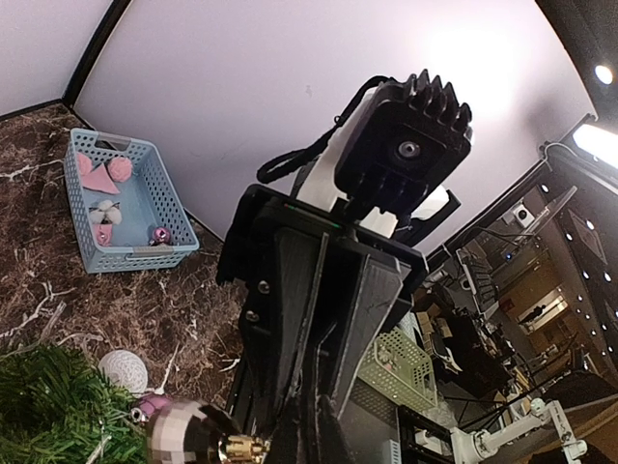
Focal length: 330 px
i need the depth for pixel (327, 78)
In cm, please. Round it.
It's roughly 65 cm from the lens.
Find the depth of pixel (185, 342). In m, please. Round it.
Roughly 0.53 m from the viewpoint.
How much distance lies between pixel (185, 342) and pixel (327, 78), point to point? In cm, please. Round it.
Somewhere around 59 cm.
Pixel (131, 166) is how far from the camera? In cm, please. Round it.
Close to 65 cm.
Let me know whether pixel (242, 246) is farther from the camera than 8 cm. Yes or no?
Yes
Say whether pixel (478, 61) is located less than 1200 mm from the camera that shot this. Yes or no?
Yes
